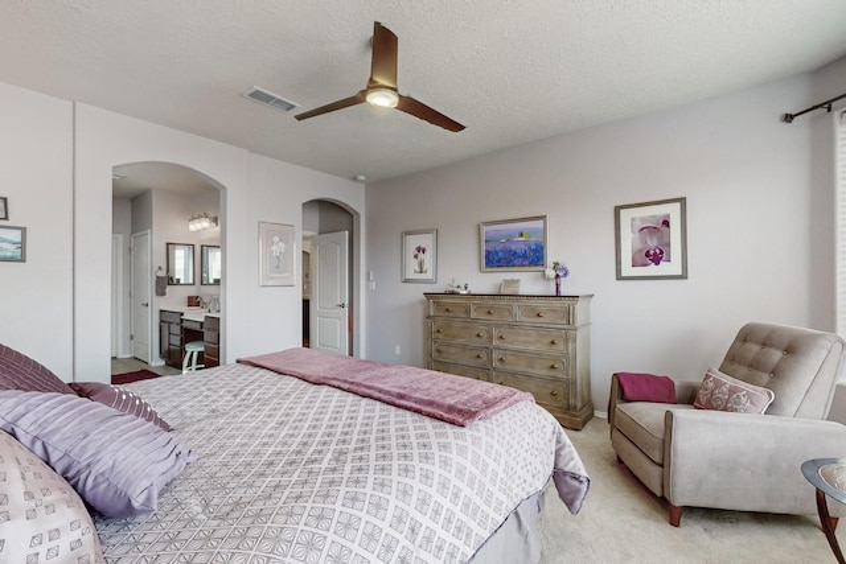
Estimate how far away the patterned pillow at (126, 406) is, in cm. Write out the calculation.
Endpoints: (67, 384), (169, 425)
Physical size ≈ 40.9 cm
Size in the image = sqrt((169 - 67)^2 + (425 - 384)^2) = 110 px
Focal length ≈ 370 px
Depth = focal length * physical size / size in the image = 370 * 40.9 / 110 = 137.6 cm
